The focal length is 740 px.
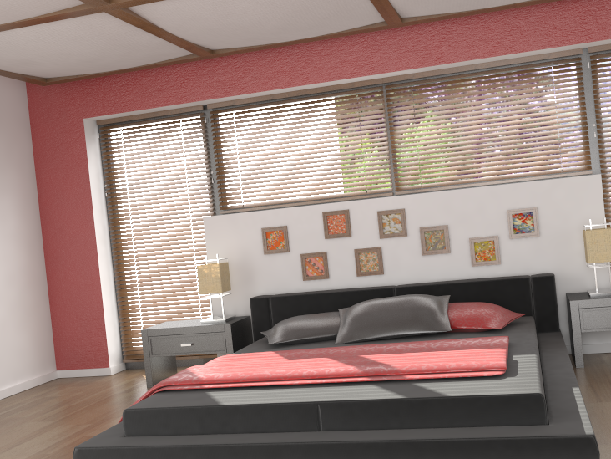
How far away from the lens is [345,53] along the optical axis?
5.47 m

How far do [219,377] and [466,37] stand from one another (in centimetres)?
304

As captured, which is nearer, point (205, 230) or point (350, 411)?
point (350, 411)

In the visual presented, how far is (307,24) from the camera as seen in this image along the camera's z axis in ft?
15.6

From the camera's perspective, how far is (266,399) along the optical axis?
10.7 ft

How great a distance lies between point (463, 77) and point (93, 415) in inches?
136

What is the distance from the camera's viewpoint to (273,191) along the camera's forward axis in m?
5.91

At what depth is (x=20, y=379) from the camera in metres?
5.80

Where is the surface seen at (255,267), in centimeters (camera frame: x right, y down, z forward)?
(-38, 29, 561)

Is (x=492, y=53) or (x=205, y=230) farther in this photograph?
(x=205, y=230)

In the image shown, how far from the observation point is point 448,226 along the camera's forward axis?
5.20 metres

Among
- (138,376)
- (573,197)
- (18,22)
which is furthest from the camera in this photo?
(138,376)

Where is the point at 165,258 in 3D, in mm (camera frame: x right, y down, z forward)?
(-1145, 240, 6112)

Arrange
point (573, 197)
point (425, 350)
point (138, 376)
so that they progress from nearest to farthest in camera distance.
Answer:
point (425, 350) < point (573, 197) < point (138, 376)

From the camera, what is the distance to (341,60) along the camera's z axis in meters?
5.48

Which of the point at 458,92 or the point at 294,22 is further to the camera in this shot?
the point at 458,92

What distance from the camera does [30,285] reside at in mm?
6032

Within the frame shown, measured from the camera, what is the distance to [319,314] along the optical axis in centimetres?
490

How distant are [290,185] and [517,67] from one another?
6.31ft

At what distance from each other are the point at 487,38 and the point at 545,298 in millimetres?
1860

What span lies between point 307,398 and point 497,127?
301 cm

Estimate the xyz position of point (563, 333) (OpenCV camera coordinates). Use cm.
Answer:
(177, 71, 500)

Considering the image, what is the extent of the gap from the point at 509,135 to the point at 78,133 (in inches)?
135
